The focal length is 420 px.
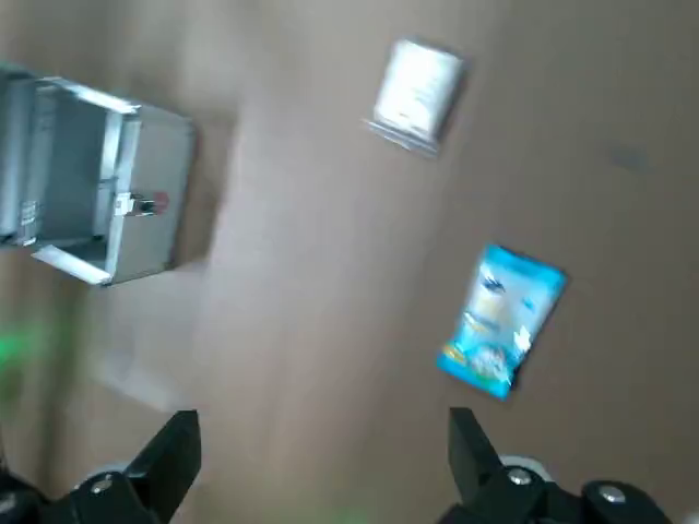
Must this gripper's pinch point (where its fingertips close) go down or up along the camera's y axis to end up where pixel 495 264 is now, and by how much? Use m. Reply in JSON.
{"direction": "up", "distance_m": 0.054}

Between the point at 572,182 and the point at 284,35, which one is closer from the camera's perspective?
the point at 572,182

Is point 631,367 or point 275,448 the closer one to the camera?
point 631,367

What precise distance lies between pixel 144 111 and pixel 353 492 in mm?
620

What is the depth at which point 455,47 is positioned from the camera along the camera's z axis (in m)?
0.50

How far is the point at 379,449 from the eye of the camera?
0.62 metres

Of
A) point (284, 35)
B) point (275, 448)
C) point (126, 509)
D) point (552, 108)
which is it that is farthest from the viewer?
point (275, 448)

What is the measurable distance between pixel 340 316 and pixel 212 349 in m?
0.24

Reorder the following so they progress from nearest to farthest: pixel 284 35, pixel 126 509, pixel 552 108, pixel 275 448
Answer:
1. pixel 126 509
2. pixel 552 108
3. pixel 284 35
4. pixel 275 448

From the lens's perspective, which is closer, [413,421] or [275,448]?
[413,421]

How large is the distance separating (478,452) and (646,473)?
55.8 cm

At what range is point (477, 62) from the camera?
1.635 ft

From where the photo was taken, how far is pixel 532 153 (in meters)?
0.49

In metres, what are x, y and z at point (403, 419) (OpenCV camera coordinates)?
(0.075, 0.223, 0.603)

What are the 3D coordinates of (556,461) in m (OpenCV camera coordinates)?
(0.266, 0.256, 0.543)

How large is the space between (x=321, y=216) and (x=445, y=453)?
14.77 inches

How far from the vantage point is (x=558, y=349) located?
52.1 cm

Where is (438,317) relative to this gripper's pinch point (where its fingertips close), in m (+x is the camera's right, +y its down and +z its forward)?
(0.125, 0.016, 0.408)

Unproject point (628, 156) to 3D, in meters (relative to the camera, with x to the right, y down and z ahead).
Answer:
(0.308, -0.119, 0.465)

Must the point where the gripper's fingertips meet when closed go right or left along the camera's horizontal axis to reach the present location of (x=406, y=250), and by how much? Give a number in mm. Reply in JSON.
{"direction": "right", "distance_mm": 83}

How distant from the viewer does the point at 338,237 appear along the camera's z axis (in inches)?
23.25

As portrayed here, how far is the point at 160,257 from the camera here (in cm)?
65.8

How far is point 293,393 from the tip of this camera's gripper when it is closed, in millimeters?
527

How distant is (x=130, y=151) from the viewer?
53.3 centimetres

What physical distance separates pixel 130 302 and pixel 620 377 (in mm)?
746

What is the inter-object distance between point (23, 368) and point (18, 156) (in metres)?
0.49

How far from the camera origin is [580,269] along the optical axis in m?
0.50
